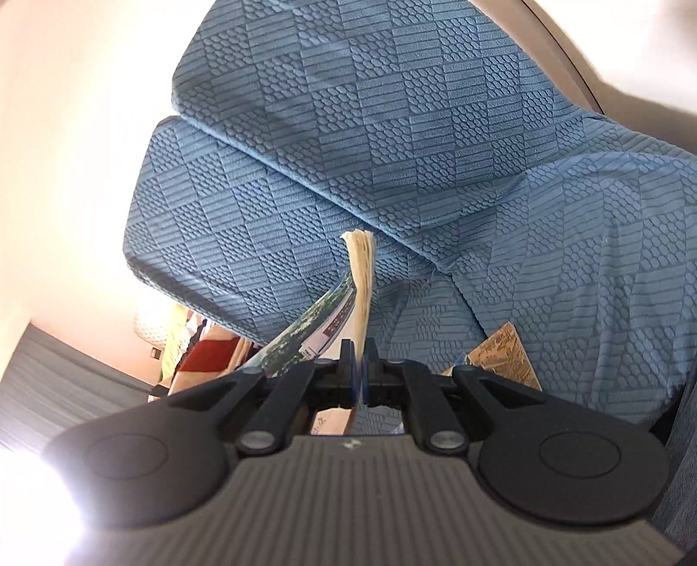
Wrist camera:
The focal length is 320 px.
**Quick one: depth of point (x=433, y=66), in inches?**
12.5 inches

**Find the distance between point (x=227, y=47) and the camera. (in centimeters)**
28.9 centimeters

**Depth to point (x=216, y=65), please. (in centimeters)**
29.8 centimeters

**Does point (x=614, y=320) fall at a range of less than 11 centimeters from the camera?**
no

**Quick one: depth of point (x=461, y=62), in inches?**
12.4 inches

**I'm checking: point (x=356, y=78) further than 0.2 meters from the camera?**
yes

